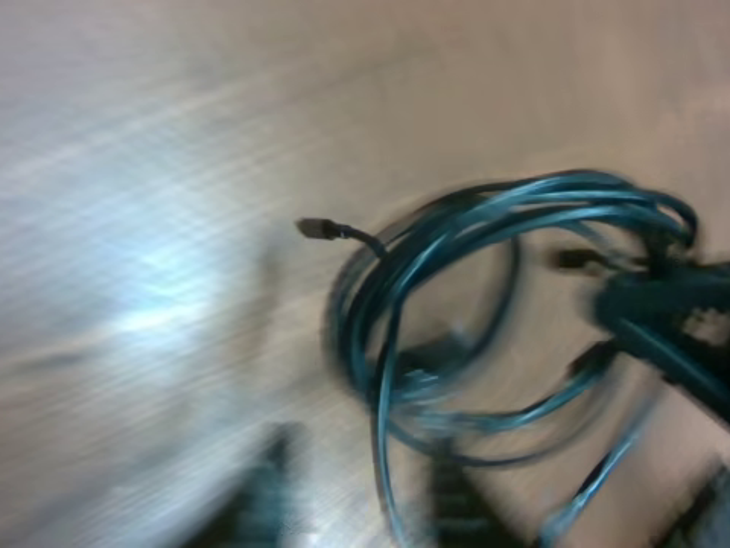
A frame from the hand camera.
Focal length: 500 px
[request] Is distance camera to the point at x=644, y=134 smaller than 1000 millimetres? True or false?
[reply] true
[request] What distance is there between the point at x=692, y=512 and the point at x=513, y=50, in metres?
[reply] They're about 0.470 metres apart.
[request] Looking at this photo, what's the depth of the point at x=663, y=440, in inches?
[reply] About 18.8 inches from the camera.
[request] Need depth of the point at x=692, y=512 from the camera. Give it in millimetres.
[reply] Its depth is about 476 millimetres.
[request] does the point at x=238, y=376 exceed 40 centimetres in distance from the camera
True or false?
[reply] false
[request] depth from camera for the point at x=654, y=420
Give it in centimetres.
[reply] 47.1 centimetres, roughly.
